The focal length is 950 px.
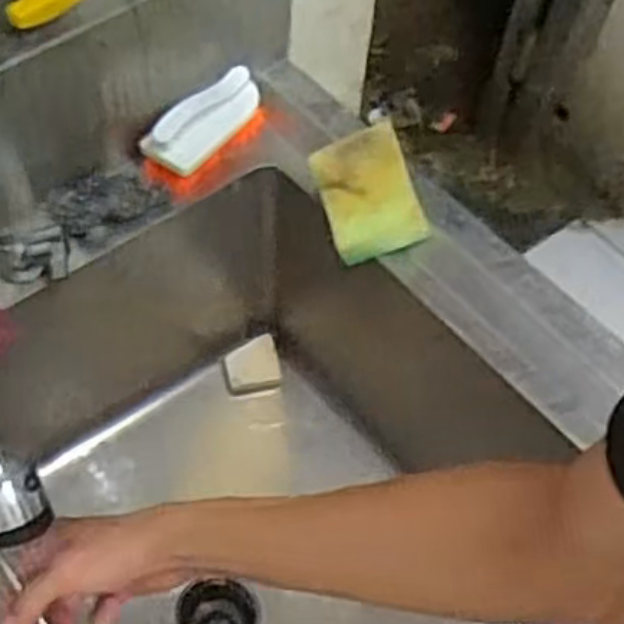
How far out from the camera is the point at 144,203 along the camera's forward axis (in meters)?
0.884

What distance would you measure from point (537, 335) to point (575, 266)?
129.2 centimetres

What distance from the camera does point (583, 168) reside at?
1.985 meters

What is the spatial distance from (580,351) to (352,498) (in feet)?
1.000

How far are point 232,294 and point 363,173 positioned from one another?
0.281 m

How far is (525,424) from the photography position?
80.3 cm

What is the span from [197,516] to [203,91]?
1.529ft

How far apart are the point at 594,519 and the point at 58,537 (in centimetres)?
35.0

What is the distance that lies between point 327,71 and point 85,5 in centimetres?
45.2

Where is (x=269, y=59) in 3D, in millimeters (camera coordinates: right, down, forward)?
(-45, -251, 953)

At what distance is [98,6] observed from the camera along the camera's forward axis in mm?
776

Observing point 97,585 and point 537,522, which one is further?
point 97,585

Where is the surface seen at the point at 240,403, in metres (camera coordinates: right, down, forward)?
(-0.086, 0.107, 1.104)

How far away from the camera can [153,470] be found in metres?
1.063

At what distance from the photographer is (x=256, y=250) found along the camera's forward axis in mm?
1042

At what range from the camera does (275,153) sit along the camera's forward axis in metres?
0.940

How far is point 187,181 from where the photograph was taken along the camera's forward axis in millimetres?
885

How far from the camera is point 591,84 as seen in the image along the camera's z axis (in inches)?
74.89

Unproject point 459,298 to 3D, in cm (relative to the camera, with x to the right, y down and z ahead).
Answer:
(11.9, -1.1, 81.2)
